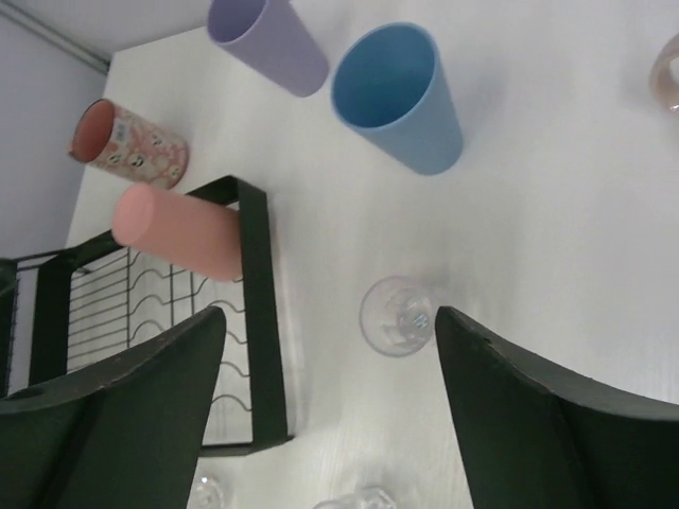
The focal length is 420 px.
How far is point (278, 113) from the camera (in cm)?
52.7
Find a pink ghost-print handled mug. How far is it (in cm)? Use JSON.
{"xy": [114, 140], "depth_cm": 50.2}
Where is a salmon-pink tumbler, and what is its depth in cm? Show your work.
Position in the image: (192, 232)
Opposite edges: (171, 261), (192, 197)
Span in pixels = √((192 − 171)² + (261 − 197)²) = 67 px
True span ≈ 6.7 cm
Distance = focal length × true span / span in pixels = 420 × 6.7 / 67 = 42.0 cm
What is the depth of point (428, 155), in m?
0.357
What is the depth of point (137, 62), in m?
0.721
